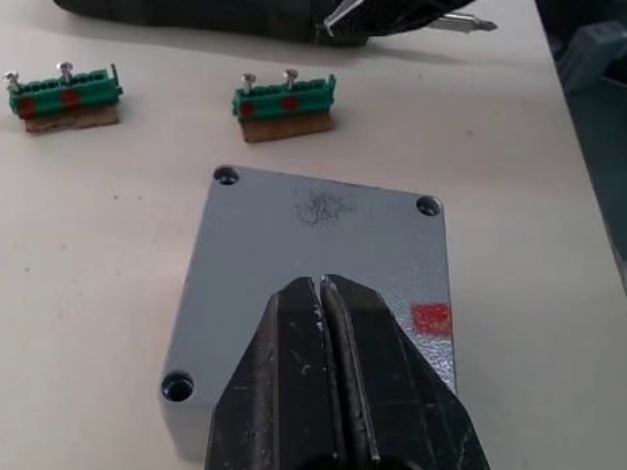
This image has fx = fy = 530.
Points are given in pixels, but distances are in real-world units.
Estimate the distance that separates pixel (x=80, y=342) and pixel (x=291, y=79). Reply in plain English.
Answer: Somewhere around 14.5 cm.
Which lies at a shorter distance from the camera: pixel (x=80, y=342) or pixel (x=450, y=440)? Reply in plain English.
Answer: Pixel (x=450, y=440), I think.
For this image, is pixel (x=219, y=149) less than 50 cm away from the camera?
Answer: Yes
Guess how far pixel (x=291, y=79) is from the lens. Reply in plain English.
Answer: Around 24.5 cm.
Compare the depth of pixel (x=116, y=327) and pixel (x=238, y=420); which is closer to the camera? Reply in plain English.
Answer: Pixel (x=238, y=420) is nearer.
